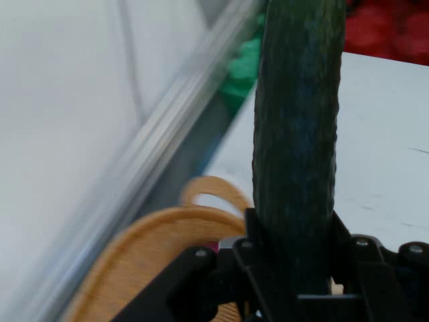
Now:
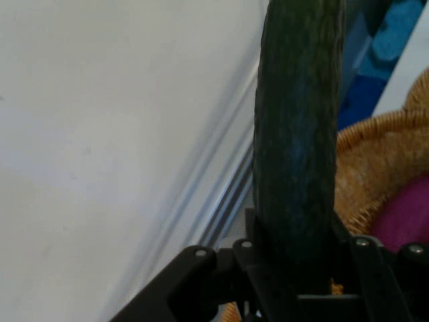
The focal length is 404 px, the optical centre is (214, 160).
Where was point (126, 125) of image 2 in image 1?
out of view
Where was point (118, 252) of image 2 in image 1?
out of view
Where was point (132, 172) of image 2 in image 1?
out of view
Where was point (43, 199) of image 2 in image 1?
out of view
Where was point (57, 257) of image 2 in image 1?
out of view
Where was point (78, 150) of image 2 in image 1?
out of view
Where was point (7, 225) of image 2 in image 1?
out of view
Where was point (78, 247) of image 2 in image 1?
out of view
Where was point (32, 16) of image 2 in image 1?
out of view
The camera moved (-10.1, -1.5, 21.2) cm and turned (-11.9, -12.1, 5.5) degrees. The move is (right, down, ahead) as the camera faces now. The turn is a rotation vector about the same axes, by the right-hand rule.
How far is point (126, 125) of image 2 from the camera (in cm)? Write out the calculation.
Match in image 1: out of view, so can't triangulate
Depth by eye: about 52.3 cm
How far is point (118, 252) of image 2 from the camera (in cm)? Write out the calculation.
Match in image 1: out of view, so can't triangulate
Depth by eye: about 55.2 cm
